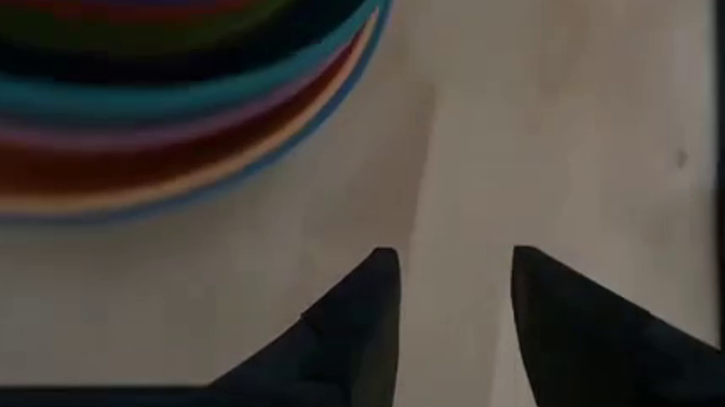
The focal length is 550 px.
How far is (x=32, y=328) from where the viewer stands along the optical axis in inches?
6.75

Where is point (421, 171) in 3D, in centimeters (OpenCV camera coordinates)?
(2.4, -1.3, 21.9)

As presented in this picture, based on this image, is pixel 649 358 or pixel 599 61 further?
pixel 599 61

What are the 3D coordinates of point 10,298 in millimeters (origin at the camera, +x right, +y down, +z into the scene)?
(-103, 28, 171)

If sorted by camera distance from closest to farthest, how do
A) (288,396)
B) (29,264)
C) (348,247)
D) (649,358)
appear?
(288,396) < (649,358) < (29,264) < (348,247)

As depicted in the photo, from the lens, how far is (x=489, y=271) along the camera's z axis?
219 millimetres

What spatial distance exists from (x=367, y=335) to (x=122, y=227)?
0.456ft

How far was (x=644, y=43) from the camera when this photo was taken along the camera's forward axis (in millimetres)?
273

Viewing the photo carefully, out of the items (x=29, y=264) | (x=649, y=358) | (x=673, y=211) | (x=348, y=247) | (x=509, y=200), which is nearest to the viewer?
(x=649, y=358)

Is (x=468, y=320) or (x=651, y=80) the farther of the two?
(x=651, y=80)

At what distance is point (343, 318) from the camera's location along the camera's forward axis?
0.242 ft

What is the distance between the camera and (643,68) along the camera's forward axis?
0.268 metres

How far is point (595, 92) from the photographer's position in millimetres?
255

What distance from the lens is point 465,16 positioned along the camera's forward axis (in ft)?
0.790

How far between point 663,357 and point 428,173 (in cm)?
16.2

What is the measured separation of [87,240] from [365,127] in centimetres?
10.3

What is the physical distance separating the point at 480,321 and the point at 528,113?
9.5cm

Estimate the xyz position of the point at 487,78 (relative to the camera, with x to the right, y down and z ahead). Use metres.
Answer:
(0.056, -0.056, 0.237)

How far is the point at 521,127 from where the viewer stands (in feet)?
0.778

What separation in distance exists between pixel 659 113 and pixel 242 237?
213 millimetres

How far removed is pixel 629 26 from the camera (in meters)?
0.272

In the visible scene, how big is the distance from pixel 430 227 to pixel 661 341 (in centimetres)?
15.1

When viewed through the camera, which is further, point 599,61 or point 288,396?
point 599,61
